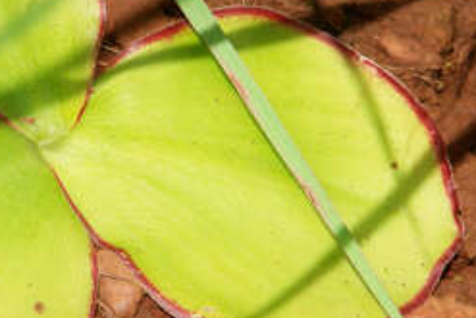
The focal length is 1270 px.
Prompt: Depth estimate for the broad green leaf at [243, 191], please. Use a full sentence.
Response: Looking through the camera, the broad green leaf at [243, 191] is about 0.232 metres away.

